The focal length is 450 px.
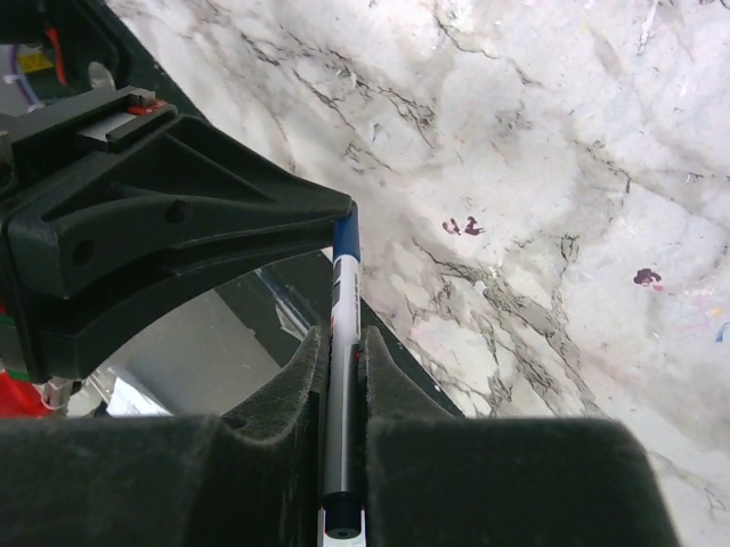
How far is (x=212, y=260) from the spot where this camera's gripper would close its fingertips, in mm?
59

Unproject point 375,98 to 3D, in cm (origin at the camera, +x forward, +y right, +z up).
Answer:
(22.2, 0.4, 8.9)

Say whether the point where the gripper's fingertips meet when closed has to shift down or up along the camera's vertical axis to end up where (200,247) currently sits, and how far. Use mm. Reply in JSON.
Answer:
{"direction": "up", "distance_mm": 30}

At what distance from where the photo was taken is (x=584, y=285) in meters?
0.206

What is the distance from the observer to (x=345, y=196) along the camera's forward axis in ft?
0.655

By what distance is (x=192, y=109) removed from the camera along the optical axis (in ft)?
0.982

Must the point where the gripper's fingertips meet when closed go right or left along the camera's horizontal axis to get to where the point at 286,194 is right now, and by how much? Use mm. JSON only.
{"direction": "left", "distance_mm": 28}

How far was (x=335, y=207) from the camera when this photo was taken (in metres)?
0.191

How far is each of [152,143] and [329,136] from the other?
0.361 ft

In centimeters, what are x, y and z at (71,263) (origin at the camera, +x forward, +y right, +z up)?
(11.4, -7.6, 0.3)

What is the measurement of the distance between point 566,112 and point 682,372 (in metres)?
0.126

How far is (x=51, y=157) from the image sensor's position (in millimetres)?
135

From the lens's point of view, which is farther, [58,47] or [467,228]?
[58,47]

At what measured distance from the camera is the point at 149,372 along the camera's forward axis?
0.542 metres

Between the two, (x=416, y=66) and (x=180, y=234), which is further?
(x=416, y=66)

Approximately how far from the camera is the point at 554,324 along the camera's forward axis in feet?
0.728

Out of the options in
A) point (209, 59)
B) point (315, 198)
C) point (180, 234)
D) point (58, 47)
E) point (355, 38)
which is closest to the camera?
point (180, 234)

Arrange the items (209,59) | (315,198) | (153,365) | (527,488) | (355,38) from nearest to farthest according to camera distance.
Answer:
(527,488), (315,198), (355,38), (209,59), (153,365)

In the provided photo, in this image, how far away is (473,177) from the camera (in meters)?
0.212

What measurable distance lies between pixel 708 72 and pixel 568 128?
0.153ft

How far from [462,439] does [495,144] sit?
7.36 inches

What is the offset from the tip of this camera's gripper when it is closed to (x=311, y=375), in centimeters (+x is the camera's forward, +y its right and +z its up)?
(-4.6, -0.7, -0.3)

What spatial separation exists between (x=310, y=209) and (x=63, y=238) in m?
0.093

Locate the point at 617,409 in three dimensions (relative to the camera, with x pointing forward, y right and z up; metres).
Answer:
(0.224, 0.126, -0.067)

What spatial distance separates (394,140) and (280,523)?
0.196 metres

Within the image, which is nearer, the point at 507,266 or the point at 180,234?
the point at 180,234

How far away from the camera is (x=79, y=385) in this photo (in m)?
0.803
